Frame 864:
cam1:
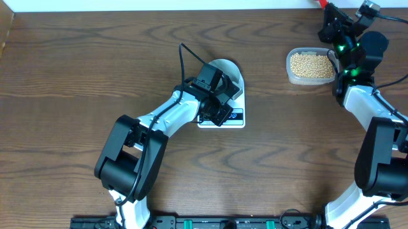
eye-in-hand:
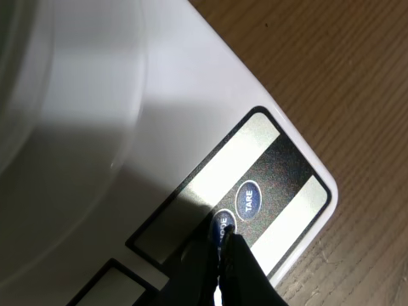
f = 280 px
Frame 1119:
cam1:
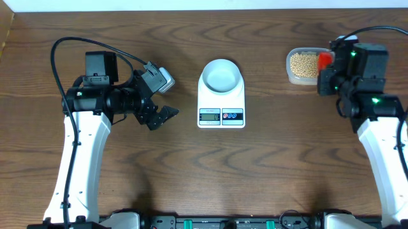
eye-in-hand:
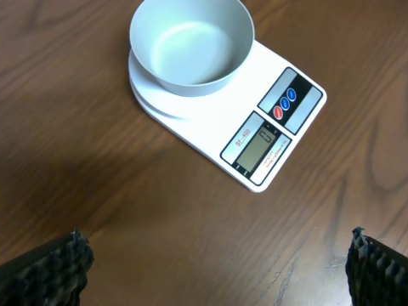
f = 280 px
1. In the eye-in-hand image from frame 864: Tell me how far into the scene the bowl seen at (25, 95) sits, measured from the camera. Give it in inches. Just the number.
2.9
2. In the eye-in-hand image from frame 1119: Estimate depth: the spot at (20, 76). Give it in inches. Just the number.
13.8
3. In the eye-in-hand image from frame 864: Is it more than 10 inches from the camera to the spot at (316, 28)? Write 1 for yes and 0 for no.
0
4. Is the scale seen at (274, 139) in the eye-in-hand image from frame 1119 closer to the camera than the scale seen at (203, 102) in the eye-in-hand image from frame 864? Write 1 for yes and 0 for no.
0
